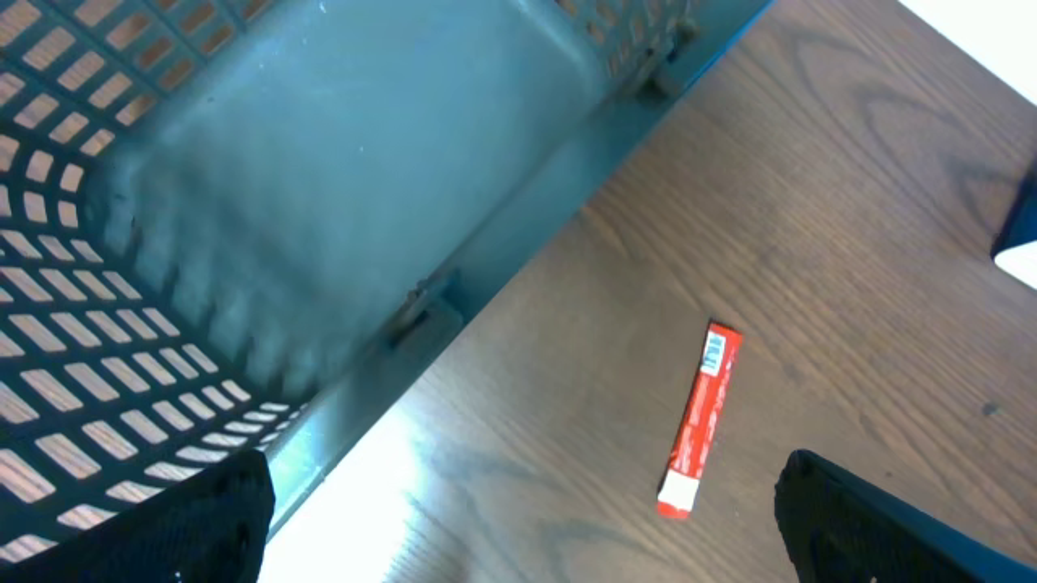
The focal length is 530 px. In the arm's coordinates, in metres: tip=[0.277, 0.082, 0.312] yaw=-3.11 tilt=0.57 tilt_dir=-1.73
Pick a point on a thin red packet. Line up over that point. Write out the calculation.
Thin red packet: pixel (704, 407)
Where the gripper would land: (471, 377)
Gap right in the image ≈ 0.189 m
Gap up in the image ≈ -0.023 m
Image right, in the arm's axes = (cos(yaw), sin(yaw)) = (cos(-3.11), sin(-3.11)) = (-1.000, -0.032)
Image up, in the arm's axes = (-sin(yaw), cos(yaw)) = (0.032, -1.000)
Move = gap right * image right + gap up * image up = 0.189 * (-1.000, -0.032) + (-0.023) * (0.032, -1.000) = (-0.190, 0.017) m
Goal = tip + move = (0.277, 0.082) + (-0.190, 0.017) = (0.087, 0.099) m
Length of the move = sqrt((-0.190)^2 + 0.017^2) = 0.191 m
Lined up to begin with (within 0.02 m)? 0.191 >= 0.02, so no
